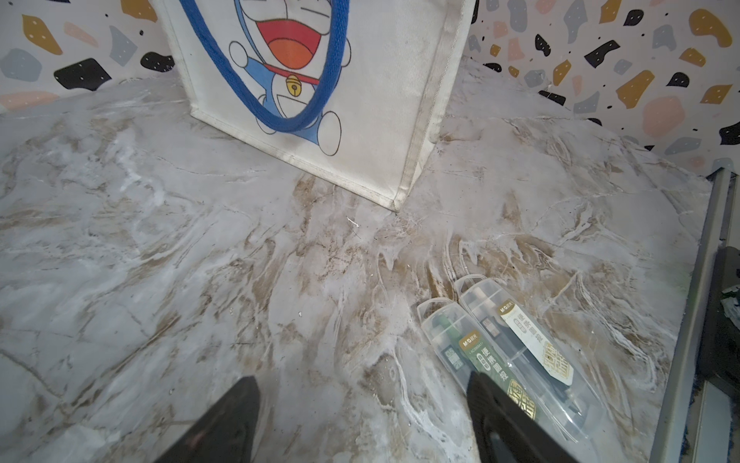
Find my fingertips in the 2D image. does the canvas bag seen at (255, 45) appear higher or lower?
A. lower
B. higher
B

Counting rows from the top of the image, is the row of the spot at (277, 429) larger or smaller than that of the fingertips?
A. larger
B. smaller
A

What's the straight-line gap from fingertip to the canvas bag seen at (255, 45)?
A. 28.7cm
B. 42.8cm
A

